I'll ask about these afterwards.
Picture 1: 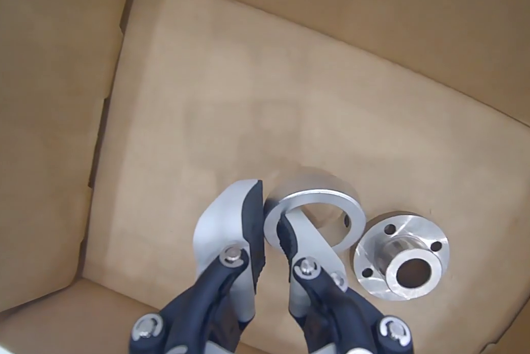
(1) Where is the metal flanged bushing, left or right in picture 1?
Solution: Right
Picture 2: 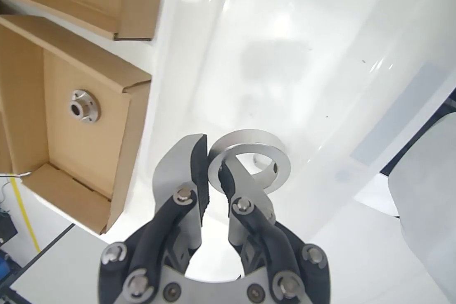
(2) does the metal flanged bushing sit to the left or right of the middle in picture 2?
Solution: Left
